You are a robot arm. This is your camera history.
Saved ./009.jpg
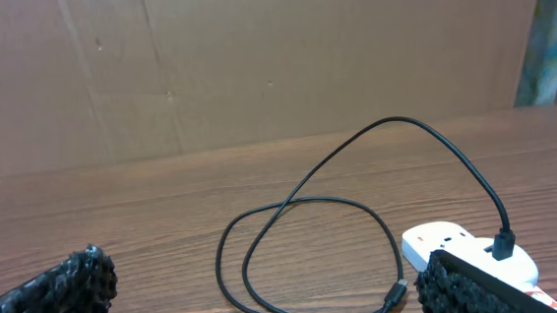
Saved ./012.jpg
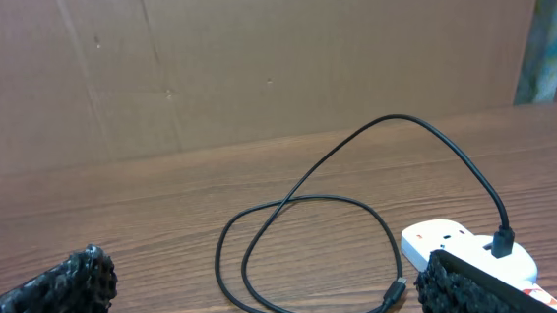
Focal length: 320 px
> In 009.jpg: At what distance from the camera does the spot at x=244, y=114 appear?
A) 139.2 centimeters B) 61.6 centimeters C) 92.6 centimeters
B)
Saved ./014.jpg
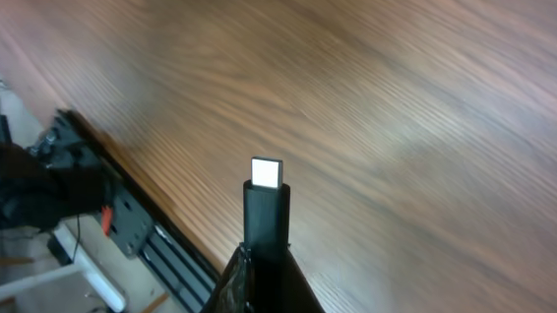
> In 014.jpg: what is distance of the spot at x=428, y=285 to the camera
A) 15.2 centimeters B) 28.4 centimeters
B)
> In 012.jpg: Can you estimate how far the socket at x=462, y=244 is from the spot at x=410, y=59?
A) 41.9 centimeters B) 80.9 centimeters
A)
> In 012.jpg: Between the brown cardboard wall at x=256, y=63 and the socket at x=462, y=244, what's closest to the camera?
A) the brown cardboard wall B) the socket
B)
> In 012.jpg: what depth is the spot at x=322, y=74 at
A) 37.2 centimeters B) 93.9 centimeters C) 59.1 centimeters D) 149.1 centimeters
C)
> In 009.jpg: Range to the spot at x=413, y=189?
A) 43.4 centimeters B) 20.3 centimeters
A)
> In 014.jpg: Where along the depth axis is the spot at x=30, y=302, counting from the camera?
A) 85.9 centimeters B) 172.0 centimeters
B)
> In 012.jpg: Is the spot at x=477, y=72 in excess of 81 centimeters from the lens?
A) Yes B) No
B)
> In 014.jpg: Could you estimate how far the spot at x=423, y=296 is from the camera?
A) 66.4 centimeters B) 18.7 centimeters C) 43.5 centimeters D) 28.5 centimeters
D)
